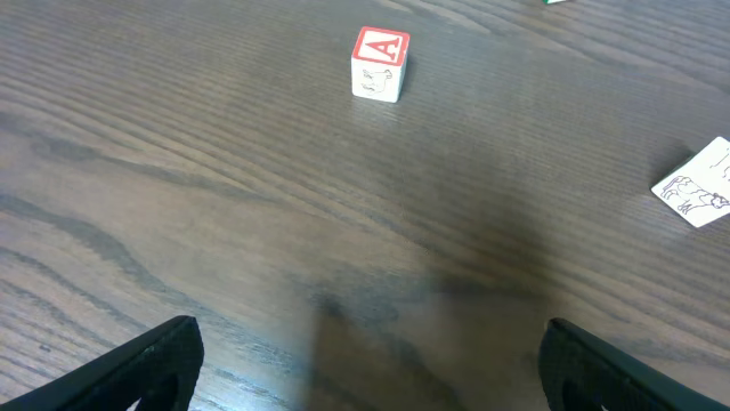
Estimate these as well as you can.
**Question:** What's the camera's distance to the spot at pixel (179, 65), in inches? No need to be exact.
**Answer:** 10 in.

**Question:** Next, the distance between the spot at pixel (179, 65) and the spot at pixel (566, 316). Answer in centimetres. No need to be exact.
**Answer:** 28 cm.

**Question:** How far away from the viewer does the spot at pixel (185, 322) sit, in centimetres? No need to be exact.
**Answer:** 9 cm.

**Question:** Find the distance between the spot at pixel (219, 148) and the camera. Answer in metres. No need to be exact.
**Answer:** 0.22 m.

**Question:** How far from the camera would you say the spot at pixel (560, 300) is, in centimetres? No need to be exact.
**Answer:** 18 cm.

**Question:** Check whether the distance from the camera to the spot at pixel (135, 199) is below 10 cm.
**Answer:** No.

